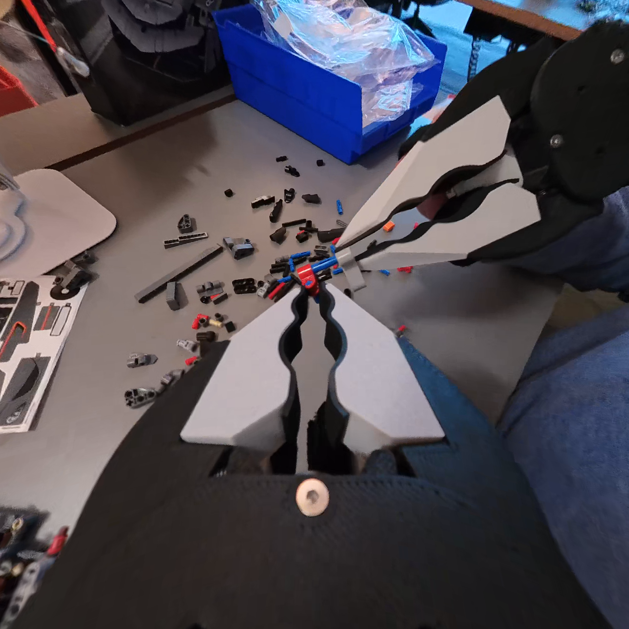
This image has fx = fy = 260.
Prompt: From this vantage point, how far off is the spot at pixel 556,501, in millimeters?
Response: roughly 140 millimeters

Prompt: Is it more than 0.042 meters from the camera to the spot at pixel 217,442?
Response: yes

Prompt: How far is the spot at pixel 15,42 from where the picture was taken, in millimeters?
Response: roughly 2099 millimeters

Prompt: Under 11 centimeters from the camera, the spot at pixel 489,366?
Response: no

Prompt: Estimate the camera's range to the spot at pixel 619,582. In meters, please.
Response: roughly 0.111 meters

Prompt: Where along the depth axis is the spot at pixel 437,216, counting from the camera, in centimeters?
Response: roughly 17.0 centimeters

